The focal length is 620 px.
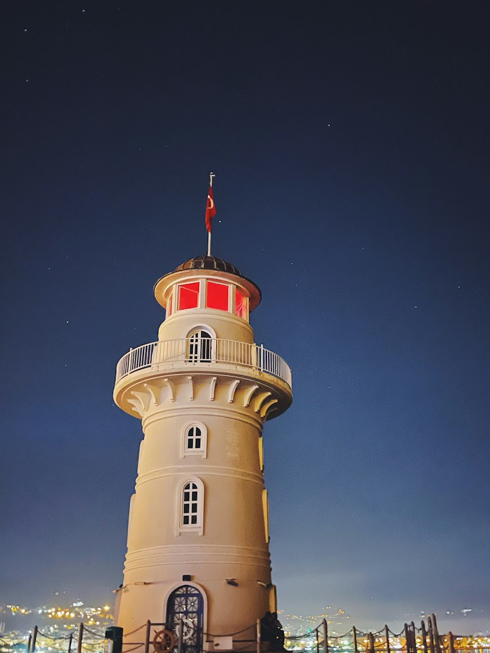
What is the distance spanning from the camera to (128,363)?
78.7 ft

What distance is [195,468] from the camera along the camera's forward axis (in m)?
22.2

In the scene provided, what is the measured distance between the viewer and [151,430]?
23.8 metres

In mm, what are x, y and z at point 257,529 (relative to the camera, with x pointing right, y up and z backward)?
(476, -7392, -22500)

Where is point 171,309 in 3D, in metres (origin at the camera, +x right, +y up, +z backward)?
(-3.04, 0.69, -25.72)

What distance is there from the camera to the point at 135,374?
23.3 metres

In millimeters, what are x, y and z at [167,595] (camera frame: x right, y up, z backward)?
(-2546, -8852, -20467)

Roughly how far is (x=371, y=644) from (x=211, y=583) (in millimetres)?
5475

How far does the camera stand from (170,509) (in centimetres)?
2168

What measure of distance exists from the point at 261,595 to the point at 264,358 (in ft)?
27.8

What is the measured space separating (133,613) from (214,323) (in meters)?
10.6

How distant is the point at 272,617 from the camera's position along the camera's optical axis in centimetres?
2115

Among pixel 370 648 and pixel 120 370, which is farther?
pixel 120 370

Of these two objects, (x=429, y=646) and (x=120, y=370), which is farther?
(x=120, y=370)

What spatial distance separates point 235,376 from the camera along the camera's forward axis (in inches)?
904

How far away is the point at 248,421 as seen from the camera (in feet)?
78.3

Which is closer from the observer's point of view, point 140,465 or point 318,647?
point 318,647

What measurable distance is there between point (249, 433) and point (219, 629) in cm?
681

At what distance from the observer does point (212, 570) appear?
2087 centimetres

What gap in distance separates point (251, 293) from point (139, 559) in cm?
1165

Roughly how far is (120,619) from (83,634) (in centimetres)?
198
